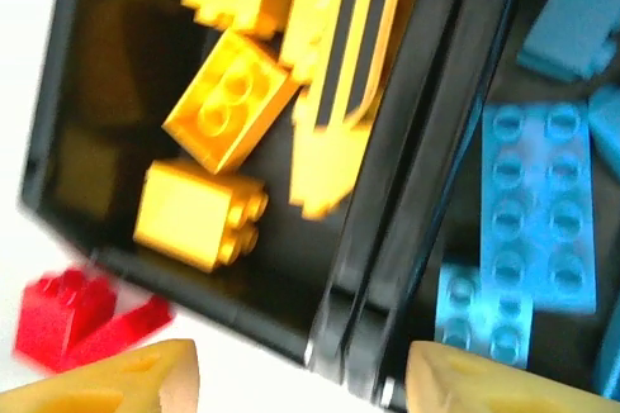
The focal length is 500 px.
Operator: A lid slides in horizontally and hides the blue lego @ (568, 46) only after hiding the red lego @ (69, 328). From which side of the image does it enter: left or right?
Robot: left
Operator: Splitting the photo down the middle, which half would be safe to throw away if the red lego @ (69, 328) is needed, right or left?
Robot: right
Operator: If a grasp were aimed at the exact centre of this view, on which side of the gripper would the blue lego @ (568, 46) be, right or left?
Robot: right
